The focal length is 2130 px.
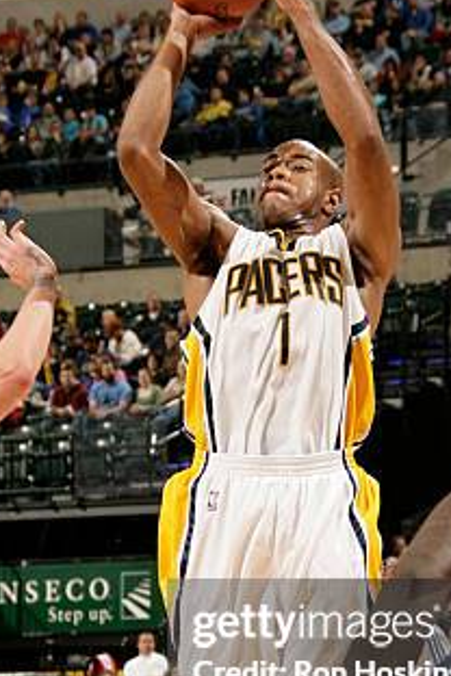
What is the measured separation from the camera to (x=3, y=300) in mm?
24500

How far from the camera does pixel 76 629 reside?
19.1 meters

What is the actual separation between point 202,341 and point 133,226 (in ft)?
59.3

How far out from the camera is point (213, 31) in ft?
19.6

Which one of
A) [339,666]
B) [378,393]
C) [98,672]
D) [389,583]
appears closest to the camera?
[389,583]

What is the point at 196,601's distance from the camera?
18.4ft

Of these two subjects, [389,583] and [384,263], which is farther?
[384,263]

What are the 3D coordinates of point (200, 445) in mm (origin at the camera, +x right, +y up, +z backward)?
(-68, -292, -5785)

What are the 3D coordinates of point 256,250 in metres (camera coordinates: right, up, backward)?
(0.09, 0.24, -5.86)

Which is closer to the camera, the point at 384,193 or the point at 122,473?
the point at 384,193

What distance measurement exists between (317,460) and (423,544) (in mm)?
2068

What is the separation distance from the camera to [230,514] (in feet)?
18.3

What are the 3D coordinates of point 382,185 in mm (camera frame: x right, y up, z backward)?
(429, 417, -5814)

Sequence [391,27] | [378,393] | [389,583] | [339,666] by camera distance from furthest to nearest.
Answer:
[391,27] > [378,393] > [339,666] > [389,583]

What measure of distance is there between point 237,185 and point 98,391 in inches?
163

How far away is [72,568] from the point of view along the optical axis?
19.3 meters

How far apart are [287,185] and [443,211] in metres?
15.7

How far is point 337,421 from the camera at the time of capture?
5745 mm

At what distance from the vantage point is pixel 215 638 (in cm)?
558

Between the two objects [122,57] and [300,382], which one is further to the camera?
[122,57]

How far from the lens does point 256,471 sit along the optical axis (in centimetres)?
563

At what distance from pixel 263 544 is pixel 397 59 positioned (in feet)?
64.5

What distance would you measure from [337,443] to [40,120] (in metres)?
21.2
